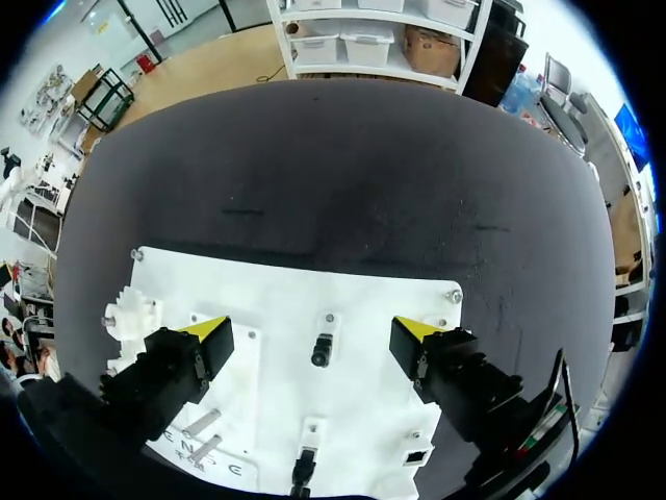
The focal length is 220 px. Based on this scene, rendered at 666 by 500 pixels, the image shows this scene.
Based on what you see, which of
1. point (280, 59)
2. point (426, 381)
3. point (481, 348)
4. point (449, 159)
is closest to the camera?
point (426, 381)

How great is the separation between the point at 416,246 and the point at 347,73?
140.0 cm

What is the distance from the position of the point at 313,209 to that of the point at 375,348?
0.356 feet

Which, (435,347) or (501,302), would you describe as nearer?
(435,347)

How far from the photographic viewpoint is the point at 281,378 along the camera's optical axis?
129 mm

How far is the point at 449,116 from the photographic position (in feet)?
0.588

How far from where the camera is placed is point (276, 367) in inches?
5.18

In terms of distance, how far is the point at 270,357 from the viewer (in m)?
0.134

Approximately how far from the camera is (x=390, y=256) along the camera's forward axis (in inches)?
5.95

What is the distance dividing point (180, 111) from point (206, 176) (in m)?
0.160

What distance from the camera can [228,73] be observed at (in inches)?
50.72

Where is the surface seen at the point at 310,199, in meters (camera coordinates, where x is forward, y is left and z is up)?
(0.168, 0.008, 0.034)

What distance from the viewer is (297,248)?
0.159m

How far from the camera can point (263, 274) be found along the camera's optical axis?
0.489 feet

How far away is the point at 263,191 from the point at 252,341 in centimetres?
11.7

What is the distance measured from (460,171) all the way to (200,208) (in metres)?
0.238

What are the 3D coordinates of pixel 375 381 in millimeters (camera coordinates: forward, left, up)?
(122, -36, -92)

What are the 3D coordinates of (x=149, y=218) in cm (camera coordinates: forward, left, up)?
(18.4, 18.5, 2.7)

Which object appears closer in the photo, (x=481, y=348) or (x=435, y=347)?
(x=435, y=347)

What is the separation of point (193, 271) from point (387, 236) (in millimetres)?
154

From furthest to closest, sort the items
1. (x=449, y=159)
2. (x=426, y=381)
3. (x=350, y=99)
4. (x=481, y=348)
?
(x=350, y=99)
(x=449, y=159)
(x=481, y=348)
(x=426, y=381)

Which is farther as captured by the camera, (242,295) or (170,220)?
(170,220)

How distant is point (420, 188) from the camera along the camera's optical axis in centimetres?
16.2
